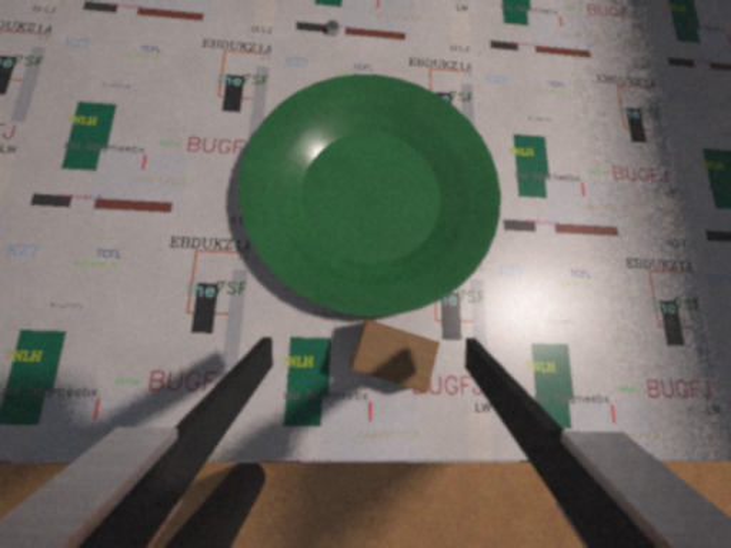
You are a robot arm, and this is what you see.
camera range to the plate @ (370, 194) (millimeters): 231
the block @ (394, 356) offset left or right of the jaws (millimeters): 15 right
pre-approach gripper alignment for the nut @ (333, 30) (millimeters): 28 left, then 213 up
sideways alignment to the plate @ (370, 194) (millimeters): 1 right
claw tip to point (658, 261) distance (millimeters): 237
